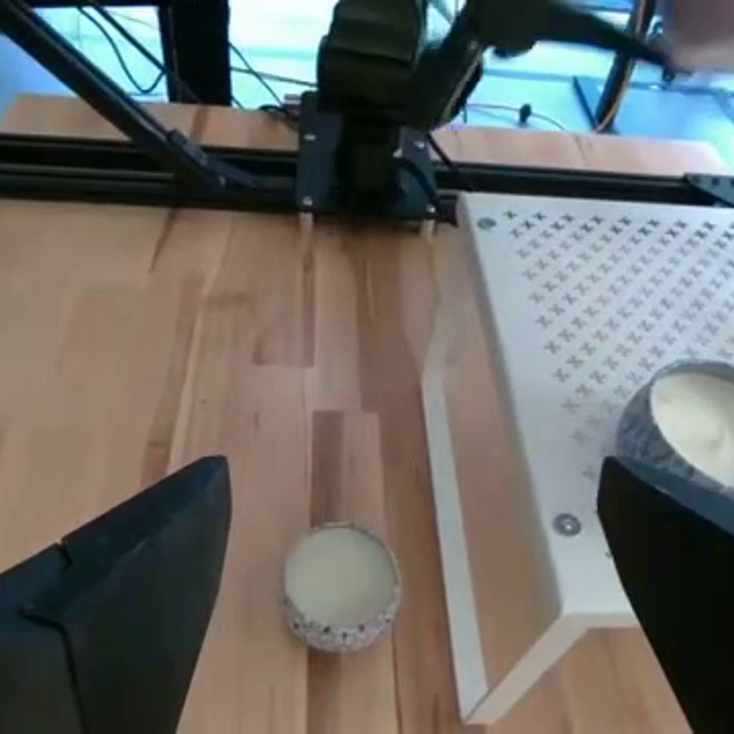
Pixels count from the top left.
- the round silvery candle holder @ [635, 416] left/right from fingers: right: 8.1 cm
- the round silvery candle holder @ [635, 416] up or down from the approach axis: down
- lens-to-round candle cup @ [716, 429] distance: 21.6 cm
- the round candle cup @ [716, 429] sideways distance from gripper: right: 10.4 cm
